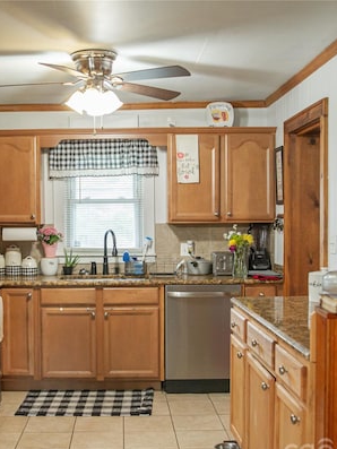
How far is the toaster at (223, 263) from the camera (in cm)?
458.2
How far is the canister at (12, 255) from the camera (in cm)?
475.8
